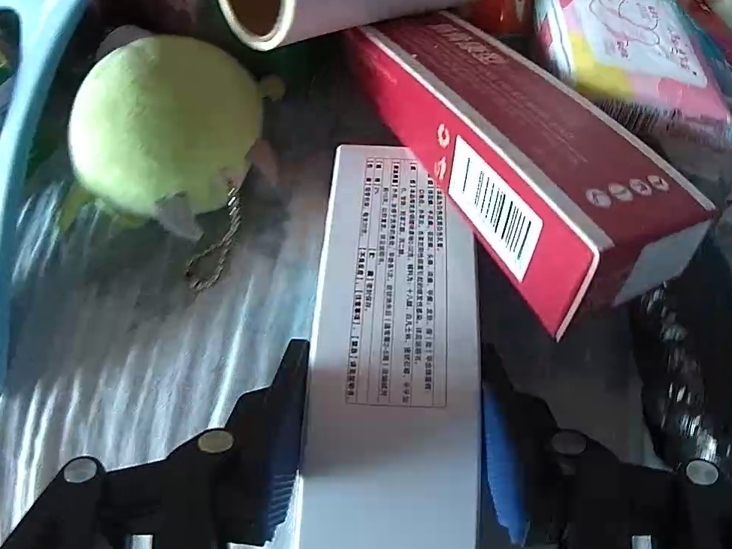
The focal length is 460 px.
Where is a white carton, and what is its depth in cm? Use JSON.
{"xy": [396, 391], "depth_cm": 10.3}
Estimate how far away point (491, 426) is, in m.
0.091
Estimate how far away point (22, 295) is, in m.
0.118
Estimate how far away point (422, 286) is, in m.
0.114
